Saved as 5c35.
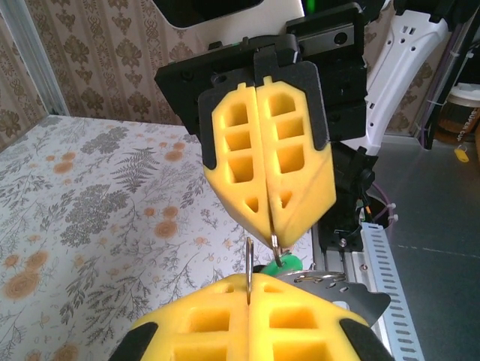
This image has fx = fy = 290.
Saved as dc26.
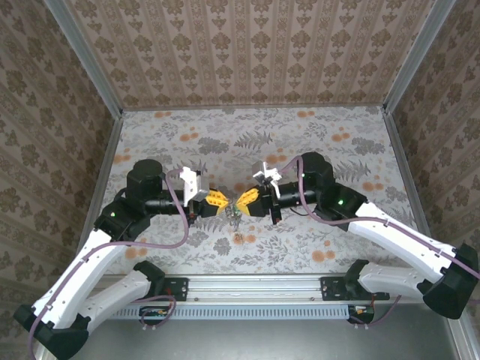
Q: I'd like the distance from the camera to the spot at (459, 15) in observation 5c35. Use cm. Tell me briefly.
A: Depth: 36.5 centimeters.
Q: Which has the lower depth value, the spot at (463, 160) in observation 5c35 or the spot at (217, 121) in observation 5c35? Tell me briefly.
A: Looks like the spot at (217, 121) in observation 5c35.
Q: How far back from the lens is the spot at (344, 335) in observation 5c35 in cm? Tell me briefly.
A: 5.8 centimeters from the camera.
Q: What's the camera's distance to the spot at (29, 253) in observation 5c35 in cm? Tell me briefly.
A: The spot at (29, 253) in observation 5c35 sits about 46.8 centimeters away.
